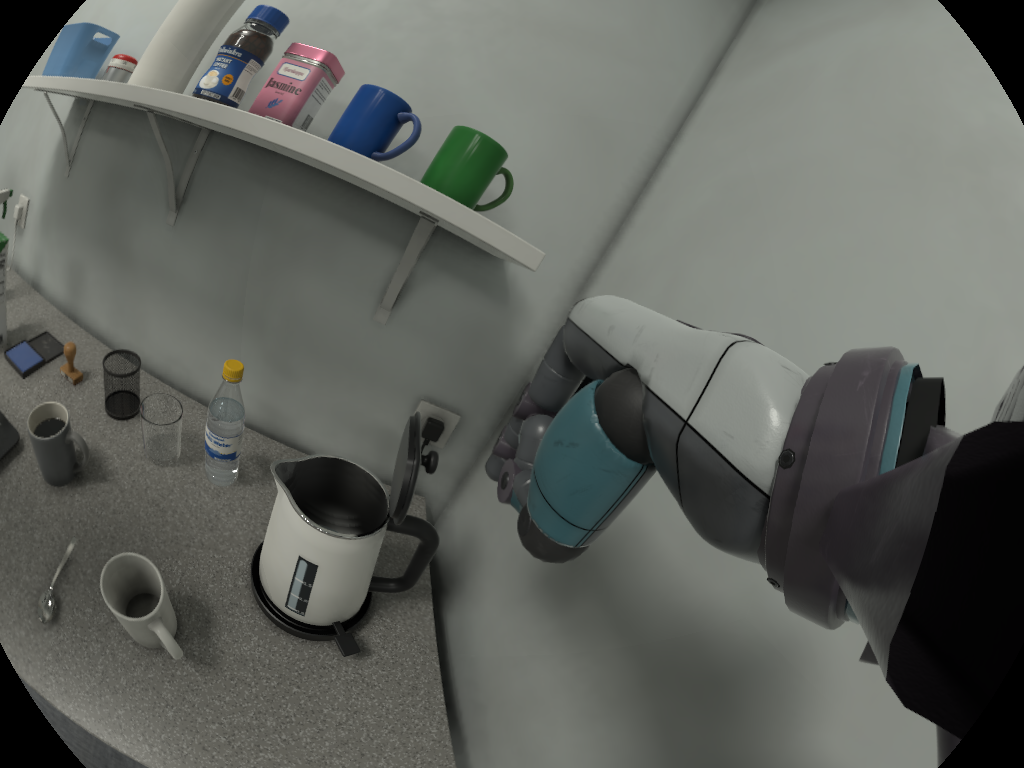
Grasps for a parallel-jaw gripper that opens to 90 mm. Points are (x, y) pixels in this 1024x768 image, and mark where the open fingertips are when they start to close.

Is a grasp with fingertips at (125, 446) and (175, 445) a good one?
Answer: No

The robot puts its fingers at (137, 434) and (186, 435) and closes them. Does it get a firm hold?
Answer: Yes

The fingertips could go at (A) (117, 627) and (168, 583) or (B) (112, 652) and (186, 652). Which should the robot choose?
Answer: A

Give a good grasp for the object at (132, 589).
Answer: [[106, 610], [175, 609]]

